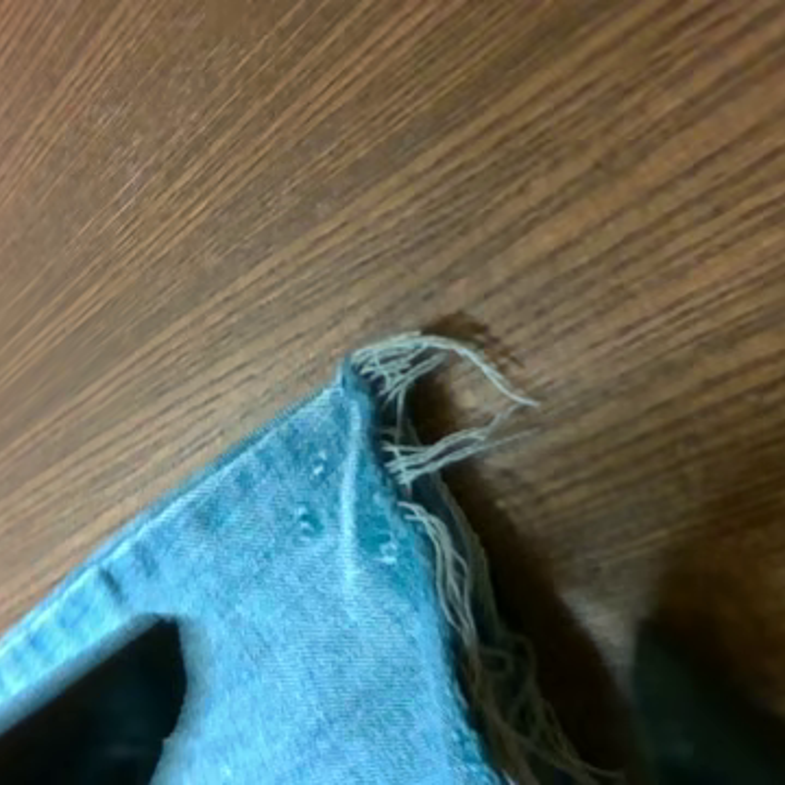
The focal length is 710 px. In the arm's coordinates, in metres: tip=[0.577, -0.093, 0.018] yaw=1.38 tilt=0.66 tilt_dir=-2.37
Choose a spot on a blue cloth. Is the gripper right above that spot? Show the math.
Blue cloth: pixel (306, 554)
Spot straight below the gripper: (477, 602)
Offset right in the picture ≈ -0.036 m
Offset up in the picture ≈ 0.001 m
Picture right, in the arm's axes = (cos(yaw), sin(yaw)) = (cos(1.38), sin(1.38)) = (0.190, 0.982)
Picture up, in the arm's axes = (-sin(yaw), cos(yaw)) = (-0.982, 0.190)
Move = offset right × picture right + offset up × picture up = -0.036 × (0.190, 0.982) + 0.001 × (-0.982, 0.190) = (-0.008, -0.035) m
New position = tip + move = (0.577, -0.093) + (-0.008, -0.035) = (0.569, -0.128) m
Length of the move = √((-0.008)² + (-0.035)²) = 0.036 m
Lined up (within 0.02 m)? 0.036 ≥ 0.02, so no
